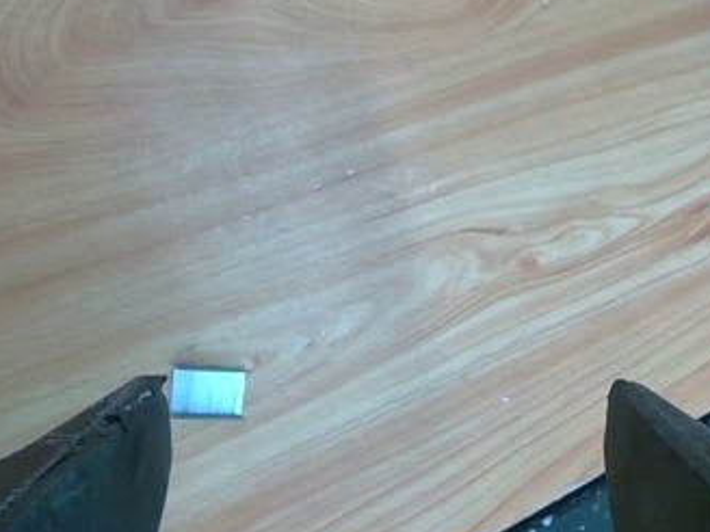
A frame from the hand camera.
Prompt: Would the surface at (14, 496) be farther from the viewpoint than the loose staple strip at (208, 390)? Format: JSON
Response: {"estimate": false}

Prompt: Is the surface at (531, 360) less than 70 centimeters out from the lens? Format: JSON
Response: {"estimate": true}

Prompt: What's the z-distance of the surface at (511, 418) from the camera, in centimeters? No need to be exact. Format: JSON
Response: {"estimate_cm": 28}

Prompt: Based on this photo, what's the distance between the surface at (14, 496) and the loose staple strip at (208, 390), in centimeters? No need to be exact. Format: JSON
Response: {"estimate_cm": 15}

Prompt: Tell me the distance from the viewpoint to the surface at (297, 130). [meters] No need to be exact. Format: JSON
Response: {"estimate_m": 0.25}

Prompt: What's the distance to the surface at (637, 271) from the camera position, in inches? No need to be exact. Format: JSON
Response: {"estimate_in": 12}

